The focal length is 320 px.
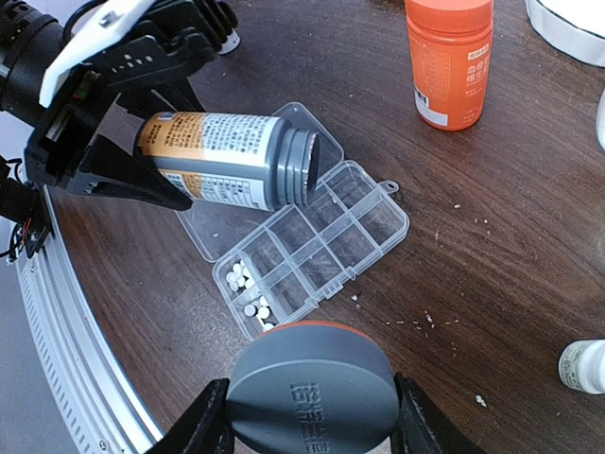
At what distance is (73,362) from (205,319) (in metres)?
0.193

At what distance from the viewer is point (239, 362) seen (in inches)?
3.27

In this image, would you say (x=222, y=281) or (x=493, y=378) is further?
(x=222, y=281)

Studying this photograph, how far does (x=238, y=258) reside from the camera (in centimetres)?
22.7

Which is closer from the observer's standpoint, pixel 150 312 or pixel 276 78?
pixel 150 312

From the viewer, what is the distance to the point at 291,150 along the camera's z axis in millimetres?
156

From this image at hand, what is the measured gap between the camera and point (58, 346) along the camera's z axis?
10.75 inches

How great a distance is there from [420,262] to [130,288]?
24.8cm

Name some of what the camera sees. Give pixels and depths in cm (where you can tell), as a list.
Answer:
- capped orange bottle (449, 61): 15.5 cm
- round grey screw cap (312, 374): 7.3 cm
- flat clear plastic pill organizer (373, 222)

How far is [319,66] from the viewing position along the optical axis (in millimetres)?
282

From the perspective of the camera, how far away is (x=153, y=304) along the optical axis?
249 millimetres

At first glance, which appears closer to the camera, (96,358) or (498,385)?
(498,385)

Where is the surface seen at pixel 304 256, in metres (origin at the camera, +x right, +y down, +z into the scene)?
(-0.001, 0.021, 0.212)

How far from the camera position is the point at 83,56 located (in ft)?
0.279

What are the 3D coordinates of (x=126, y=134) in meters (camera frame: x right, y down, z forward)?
(-0.233, -0.115, 0.358)

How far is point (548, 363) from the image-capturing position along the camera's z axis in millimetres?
142

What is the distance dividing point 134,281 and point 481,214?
0.290m

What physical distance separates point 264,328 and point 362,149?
0.147m
